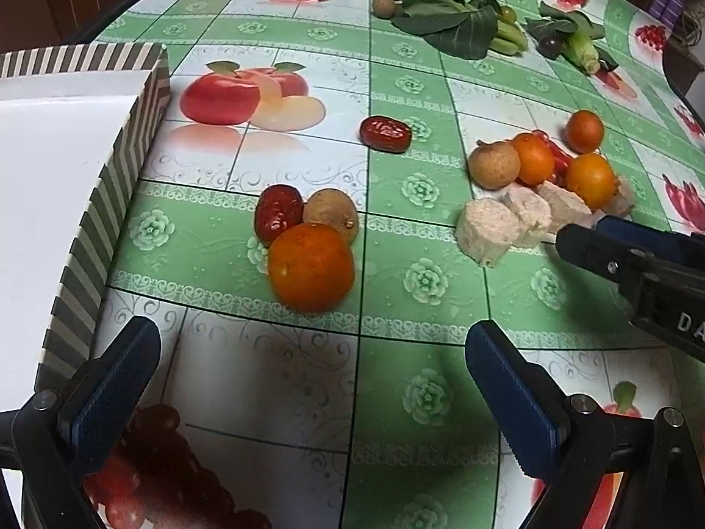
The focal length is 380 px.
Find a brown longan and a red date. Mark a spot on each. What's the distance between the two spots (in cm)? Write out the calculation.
Brown longan: pixel (329, 215), depth ~ 14.9 cm
Red date: pixel (277, 215), depth ~ 15.3 cm
Offset in the image plane ~ 2.1 cm
Depth offset = 15.3 - 14.9 = 0.4 cm
Distance = sqrt(offset in the image plane**2 + depth offset**2) = sqrt(2.1**2 + 0.4**2) = 2.1 cm
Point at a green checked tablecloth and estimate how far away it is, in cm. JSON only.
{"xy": [414, 433], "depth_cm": 11.7}
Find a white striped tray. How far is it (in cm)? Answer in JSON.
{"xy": [114, 189], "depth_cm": 13.9}
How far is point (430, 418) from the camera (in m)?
0.120
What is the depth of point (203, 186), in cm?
17.8
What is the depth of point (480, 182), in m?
0.183
